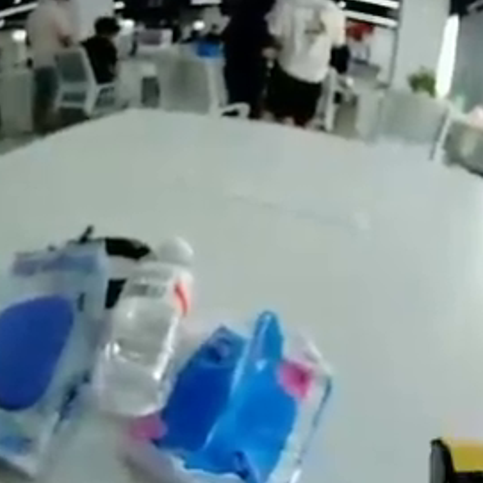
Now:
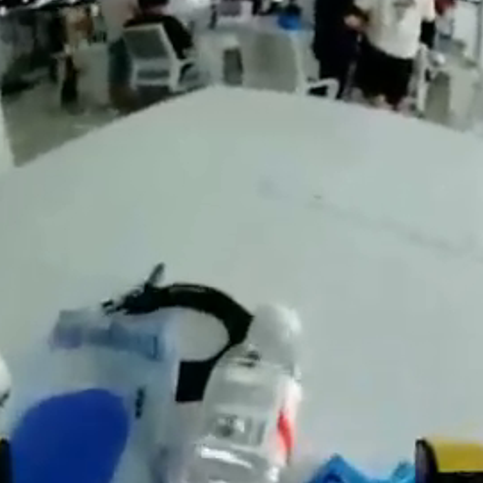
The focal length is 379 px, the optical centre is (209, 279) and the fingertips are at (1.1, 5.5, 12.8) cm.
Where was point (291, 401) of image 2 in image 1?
[185, 281]
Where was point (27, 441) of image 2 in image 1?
out of view
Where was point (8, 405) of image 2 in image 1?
out of view
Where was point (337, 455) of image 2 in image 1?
[224, 326]
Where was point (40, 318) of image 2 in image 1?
[1, 261]
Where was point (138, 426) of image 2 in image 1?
[80, 316]
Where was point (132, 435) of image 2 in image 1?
[76, 323]
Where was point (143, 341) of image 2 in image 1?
[82, 262]
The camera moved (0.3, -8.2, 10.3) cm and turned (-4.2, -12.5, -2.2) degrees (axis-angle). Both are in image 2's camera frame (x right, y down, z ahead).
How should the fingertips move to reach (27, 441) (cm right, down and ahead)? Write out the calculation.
Match in image 1: out of view, so can't triangulate
Depth ≈ 19.8 cm
Right of the camera ≈ -11.1 cm
Down from the camera ≈ 9.9 cm
From the fingertips = (right, down, depth) − fingertips = (-11.1, 9.9, 19.8) − (1.1, 5.5, 12.8) = (-12.2, 4.4, 7.0) cm
Would closing now pinch that exact spot? no
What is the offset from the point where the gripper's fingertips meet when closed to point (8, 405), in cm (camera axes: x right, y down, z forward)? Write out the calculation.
Match in image 1: out of view, so can't triangulate
Depth ≈ 21.9 cm
Right of the camera ≈ -13.5 cm
Down from the camera ≈ 8.5 cm
From the fingertips = (right, down, depth) − fingertips = (-13.5, 8.5, 21.9) − (1.1, 5.5, 12.8) = (-14.6, 3.0, 9.1) cm
Would closing now pinch that exact spot? no
